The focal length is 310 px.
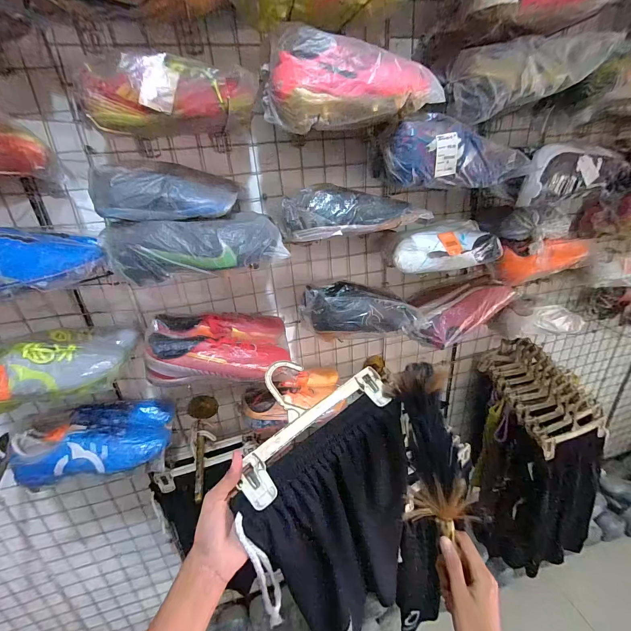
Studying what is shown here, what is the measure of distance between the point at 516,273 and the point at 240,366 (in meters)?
0.678

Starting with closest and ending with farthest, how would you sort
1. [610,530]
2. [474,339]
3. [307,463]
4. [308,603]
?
1. [307,463]
2. [308,603]
3. [474,339]
4. [610,530]

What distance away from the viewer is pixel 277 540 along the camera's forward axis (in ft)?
1.197

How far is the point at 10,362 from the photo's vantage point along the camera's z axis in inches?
19.75

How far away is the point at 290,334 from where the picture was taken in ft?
2.668

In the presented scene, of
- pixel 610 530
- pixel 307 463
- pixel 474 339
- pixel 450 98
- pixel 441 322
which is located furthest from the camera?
pixel 610 530

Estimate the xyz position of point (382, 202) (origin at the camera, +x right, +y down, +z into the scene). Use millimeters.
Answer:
(126, -212, 573)

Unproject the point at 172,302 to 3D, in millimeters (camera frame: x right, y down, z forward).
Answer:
(-323, -29, 693)

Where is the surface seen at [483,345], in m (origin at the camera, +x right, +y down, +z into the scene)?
(0.550, 0.097, 0.997)

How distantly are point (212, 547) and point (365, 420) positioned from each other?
0.235m

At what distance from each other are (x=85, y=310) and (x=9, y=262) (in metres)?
0.235

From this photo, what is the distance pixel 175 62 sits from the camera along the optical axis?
0.414m

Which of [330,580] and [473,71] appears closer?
[330,580]

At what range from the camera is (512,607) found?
140.2 cm

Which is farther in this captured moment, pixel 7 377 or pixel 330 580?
pixel 7 377

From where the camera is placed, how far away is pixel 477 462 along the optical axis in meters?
1.129

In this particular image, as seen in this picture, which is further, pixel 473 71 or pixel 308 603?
pixel 473 71

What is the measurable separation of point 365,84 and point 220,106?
221mm

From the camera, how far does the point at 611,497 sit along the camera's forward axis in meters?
1.355

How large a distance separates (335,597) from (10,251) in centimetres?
69.5

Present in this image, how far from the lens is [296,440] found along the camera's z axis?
0.406 m

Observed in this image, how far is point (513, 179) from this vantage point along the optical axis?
62.5 centimetres

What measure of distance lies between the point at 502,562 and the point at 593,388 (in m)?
0.792
